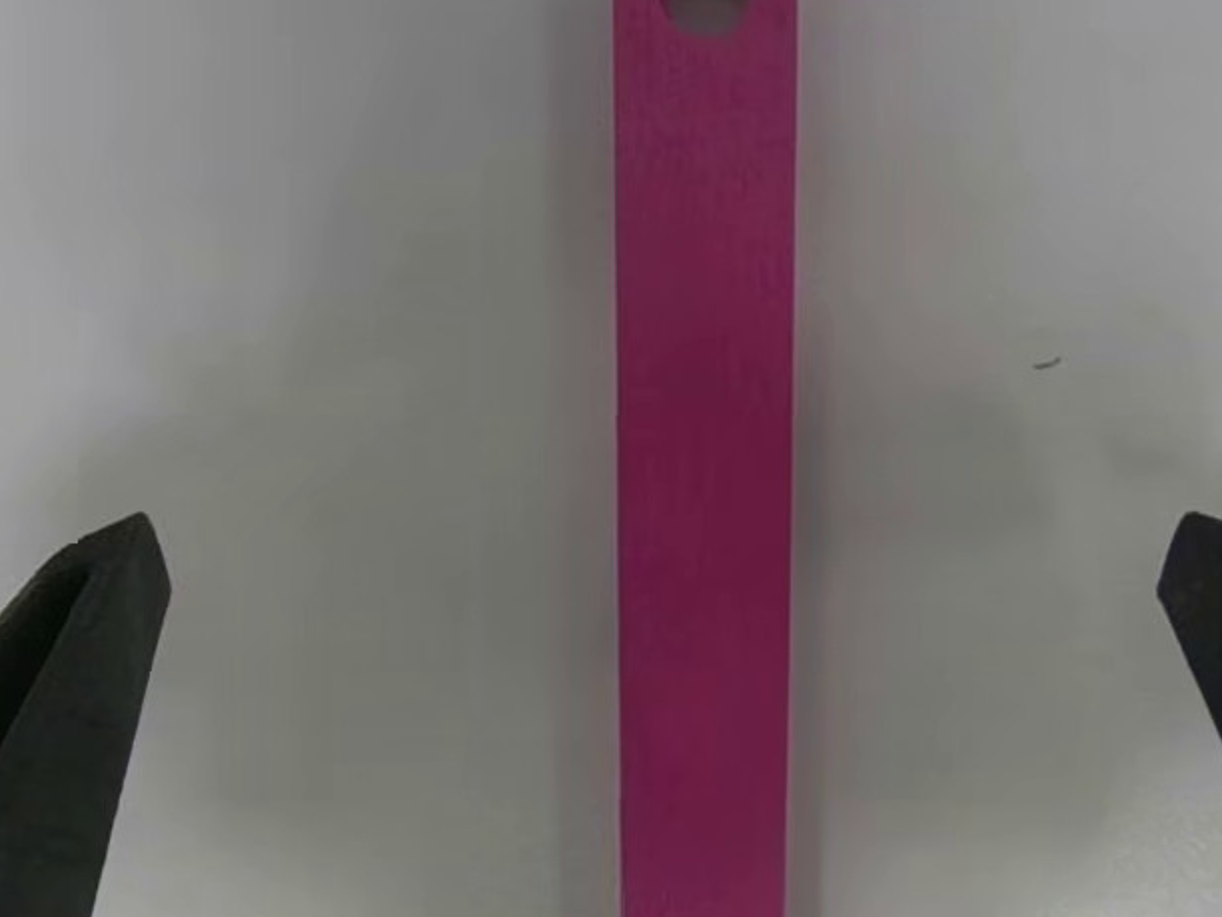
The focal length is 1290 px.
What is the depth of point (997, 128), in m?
0.132
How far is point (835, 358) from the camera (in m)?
0.137
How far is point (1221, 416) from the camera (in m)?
0.135
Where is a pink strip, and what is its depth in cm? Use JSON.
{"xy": [699, 80], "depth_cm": 12.4}
